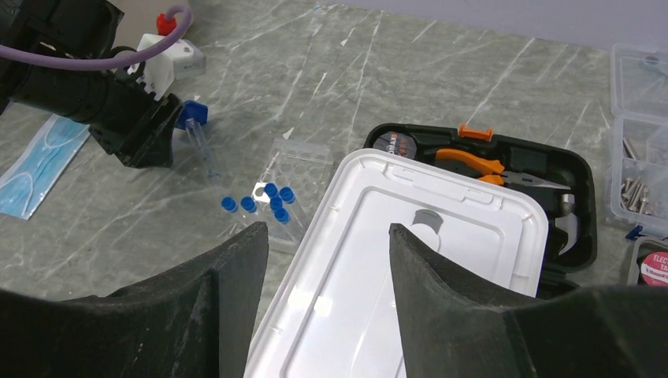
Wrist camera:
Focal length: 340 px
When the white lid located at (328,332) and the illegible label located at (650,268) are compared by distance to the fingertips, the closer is the white lid.
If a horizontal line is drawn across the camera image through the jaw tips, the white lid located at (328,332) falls below it.
